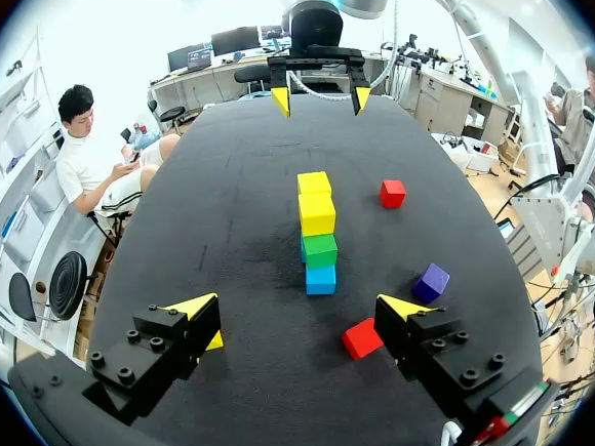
- range to the surface at x=417, y=185: 34.3 cm.
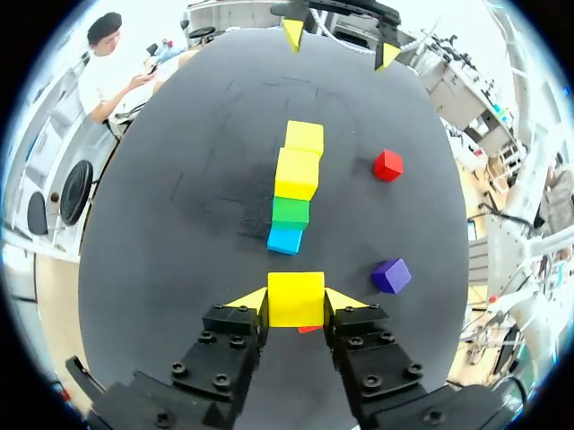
- range to the surface at x=213, y=146: 23.0 cm.
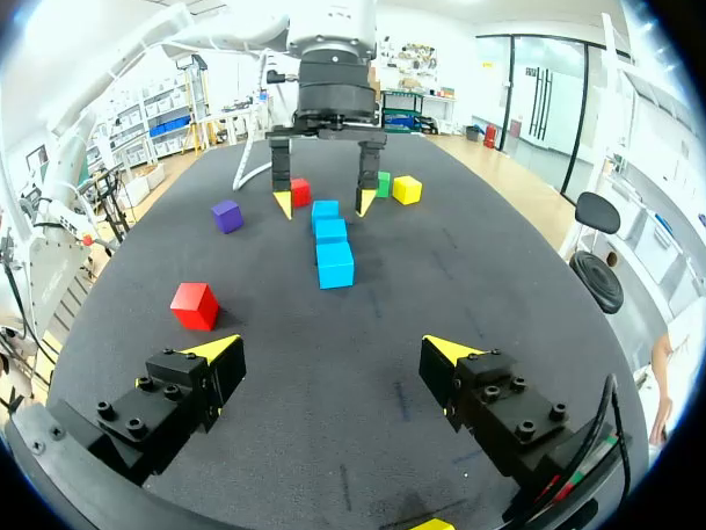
- range to the surface at x=432, y=215: 32.4 cm.
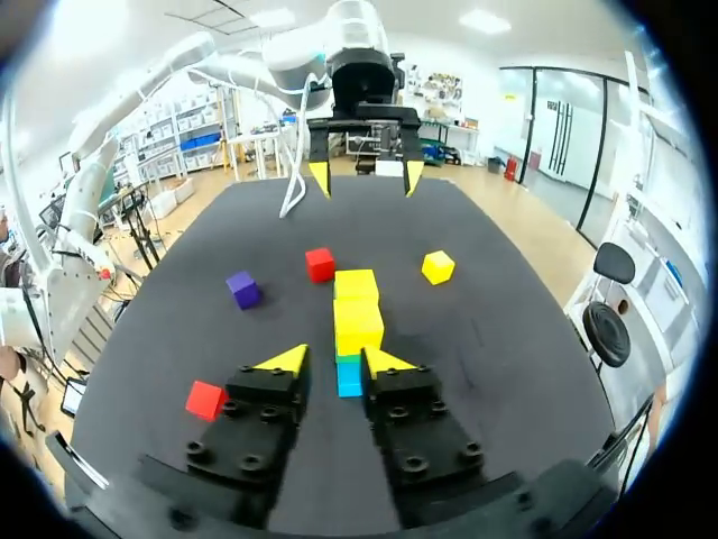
- range to the surface at x=166, y=375: 18.4 cm.
